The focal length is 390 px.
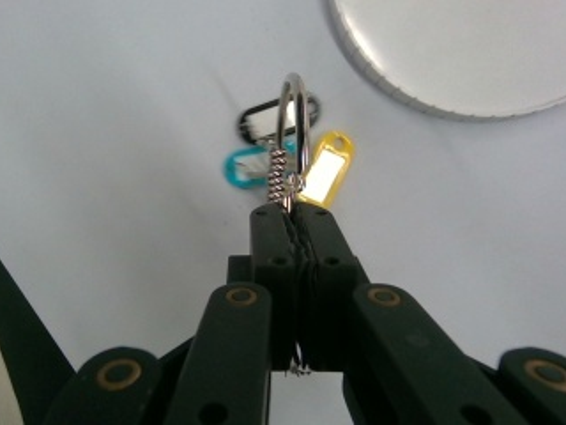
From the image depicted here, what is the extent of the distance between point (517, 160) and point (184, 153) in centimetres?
18.7

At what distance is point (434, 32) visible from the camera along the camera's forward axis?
7.94 inches

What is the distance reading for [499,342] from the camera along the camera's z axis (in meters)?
0.230

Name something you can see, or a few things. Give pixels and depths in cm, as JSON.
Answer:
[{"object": "white disc", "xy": [492, 54], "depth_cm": 20.2}]

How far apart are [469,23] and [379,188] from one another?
0.308 ft

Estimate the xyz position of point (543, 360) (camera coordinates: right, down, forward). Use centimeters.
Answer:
(3.8, 2.2, 5.9)

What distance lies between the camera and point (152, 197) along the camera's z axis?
9.06 inches

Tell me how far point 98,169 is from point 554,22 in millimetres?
260

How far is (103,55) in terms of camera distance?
223 mm

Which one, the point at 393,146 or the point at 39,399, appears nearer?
the point at 393,146

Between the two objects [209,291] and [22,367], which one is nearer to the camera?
[209,291]

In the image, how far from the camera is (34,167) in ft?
0.761

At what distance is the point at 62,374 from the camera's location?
0.331m

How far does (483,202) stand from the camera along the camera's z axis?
222 mm

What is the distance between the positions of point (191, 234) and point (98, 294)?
0.074 metres

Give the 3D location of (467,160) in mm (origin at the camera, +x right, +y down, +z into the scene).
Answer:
(102, -29, 220)

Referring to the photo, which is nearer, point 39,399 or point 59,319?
point 59,319

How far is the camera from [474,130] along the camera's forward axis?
218 mm
